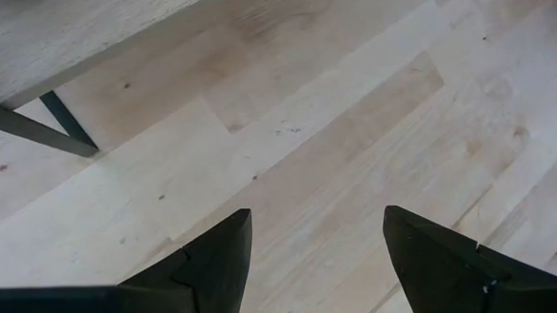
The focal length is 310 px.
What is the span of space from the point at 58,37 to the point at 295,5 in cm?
24.6

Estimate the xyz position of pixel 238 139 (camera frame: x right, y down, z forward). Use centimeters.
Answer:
(-3.8, -1.6, 29.5)

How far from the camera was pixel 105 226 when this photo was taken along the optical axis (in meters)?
0.257

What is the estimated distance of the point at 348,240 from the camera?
1.044 feet

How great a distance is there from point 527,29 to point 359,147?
1.042ft

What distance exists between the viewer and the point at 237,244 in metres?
0.086

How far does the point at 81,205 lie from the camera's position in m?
0.254

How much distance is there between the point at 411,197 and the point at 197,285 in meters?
0.330

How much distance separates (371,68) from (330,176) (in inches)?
5.12

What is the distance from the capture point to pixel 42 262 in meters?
0.243

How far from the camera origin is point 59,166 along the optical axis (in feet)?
0.825

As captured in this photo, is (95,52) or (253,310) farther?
(253,310)

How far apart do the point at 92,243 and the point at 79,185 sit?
0.048 meters

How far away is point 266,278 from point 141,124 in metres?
0.181

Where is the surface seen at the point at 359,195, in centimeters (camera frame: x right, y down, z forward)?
(8.6, 4.2, 32.6)

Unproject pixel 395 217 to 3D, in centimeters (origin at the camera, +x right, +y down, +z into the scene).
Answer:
(3.6, 1.9, 9.4)

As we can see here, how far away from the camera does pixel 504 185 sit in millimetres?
385

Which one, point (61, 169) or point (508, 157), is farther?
point (508, 157)

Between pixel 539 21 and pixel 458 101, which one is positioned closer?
pixel 458 101

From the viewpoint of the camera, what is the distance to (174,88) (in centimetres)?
28.2

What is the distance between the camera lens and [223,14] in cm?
29.9

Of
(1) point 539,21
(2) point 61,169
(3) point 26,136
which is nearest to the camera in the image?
(3) point 26,136

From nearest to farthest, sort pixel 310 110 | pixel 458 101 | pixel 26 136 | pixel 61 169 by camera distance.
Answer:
pixel 26 136 < pixel 61 169 < pixel 310 110 < pixel 458 101
